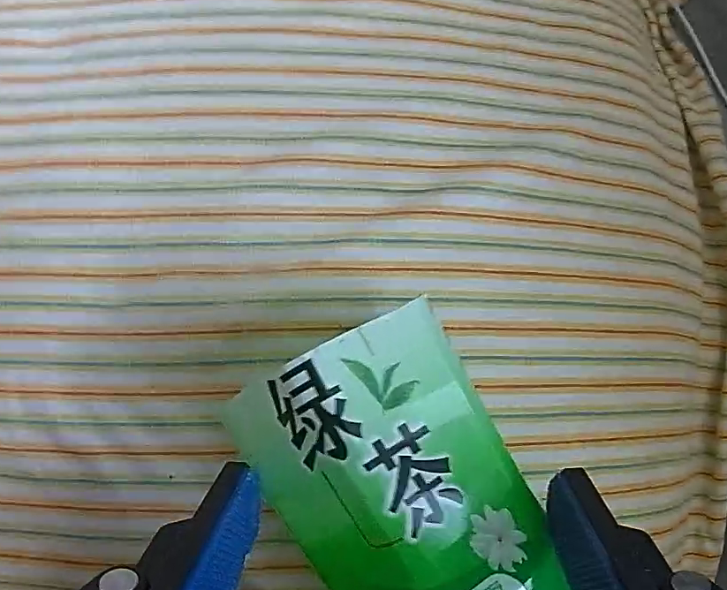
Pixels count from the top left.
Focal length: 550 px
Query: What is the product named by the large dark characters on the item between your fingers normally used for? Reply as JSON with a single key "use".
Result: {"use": "making a drink"}
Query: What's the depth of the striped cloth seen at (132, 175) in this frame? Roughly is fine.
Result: roughly 16 centimetres
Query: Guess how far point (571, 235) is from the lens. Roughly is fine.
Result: roughly 18 centimetres
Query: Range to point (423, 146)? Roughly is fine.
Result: roughly 18 centimetres
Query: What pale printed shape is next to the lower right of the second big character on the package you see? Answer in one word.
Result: Flower
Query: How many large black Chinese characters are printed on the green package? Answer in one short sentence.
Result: There are two large black Chinese characters on it.
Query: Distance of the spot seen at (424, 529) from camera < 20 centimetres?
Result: yes
